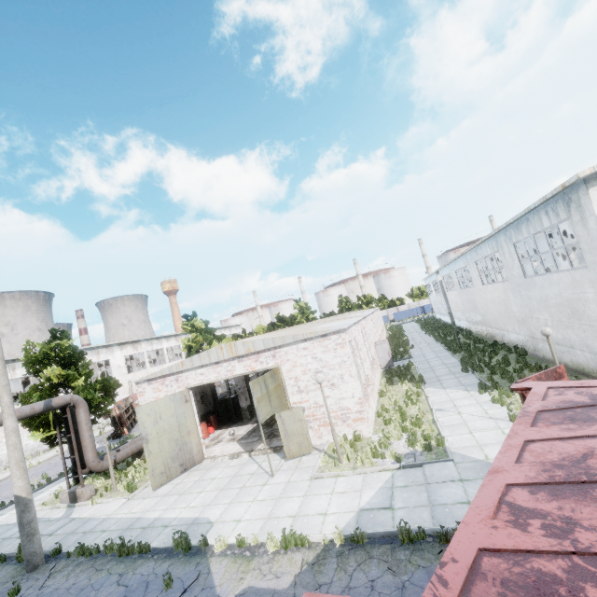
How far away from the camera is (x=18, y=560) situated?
1086 centimetres

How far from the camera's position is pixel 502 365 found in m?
18.6

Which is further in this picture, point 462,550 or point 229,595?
point 229,595

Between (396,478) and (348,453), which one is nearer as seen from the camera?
(396,478)

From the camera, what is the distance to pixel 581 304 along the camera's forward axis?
40.7 ft

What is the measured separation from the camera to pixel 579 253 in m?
36.5

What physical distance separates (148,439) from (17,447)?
480 centimetres

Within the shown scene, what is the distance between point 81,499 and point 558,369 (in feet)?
67.3

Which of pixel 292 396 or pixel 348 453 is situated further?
pixel 292 396

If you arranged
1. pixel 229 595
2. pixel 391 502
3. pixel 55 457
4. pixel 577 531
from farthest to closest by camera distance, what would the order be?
pixel 55 457 → pixel 391 502 → pixel 229 595 → pixel 577 531

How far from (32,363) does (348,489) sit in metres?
18.6

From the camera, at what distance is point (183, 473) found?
1515 centimetres

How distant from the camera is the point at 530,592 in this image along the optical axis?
2.39 metres

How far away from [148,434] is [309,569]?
10.3 meters

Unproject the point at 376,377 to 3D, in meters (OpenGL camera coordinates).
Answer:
(5.60, -5.66, -21.45)

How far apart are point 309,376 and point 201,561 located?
7693 mm

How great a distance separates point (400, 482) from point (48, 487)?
22.1 meters

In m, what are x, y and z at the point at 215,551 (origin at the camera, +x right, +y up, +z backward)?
(-2.41, -7.30, -8.61)

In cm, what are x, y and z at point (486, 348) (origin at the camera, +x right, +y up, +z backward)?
(1425, -378, -2262)

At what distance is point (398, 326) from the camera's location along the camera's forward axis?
61594mm

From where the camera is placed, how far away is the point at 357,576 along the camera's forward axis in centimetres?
658

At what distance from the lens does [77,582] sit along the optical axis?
8.94m

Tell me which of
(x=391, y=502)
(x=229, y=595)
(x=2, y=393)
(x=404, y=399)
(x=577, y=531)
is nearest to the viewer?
(x=577, y=531)
